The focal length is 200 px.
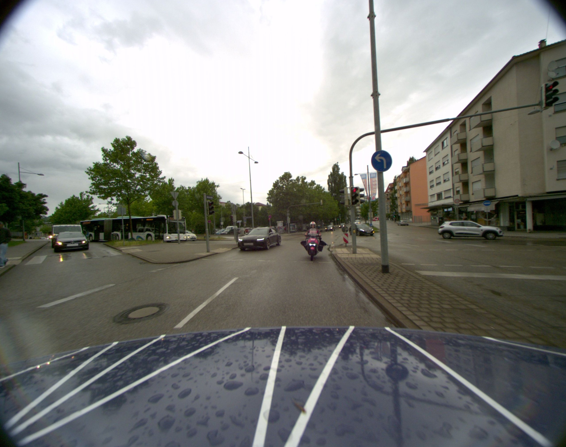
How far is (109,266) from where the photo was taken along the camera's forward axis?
30.1 feet

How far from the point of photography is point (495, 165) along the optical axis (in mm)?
22301

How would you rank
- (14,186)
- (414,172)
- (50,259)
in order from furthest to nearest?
(414,172)
(14,186)
(50,259)

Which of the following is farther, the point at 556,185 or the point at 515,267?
the point at 556,185

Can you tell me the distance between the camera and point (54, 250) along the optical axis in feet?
57.2

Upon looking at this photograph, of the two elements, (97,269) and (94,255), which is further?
(94,255)

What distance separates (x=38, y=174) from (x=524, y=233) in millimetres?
62298

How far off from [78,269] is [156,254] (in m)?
3.63

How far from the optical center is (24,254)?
13884mm

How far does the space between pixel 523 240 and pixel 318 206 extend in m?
43.8

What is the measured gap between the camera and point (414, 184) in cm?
5886

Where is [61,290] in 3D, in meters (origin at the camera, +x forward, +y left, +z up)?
(5.75, 6.29, -1.90)

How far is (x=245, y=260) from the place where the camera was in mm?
9618

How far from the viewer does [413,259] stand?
28.1ft

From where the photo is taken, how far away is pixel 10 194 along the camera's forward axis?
23.9 m

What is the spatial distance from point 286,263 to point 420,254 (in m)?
6.66

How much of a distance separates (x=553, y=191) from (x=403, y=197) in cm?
5250

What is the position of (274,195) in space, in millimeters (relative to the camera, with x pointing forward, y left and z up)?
(48205, 1947, 6623)

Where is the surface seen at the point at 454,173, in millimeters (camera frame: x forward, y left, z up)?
(31908, -27343, 7858)

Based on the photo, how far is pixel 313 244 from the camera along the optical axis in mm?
9382

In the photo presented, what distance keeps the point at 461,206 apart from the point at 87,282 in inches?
1603

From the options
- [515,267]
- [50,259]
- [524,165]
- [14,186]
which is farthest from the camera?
[14,186]

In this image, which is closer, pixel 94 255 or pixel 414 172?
pixel 94 255
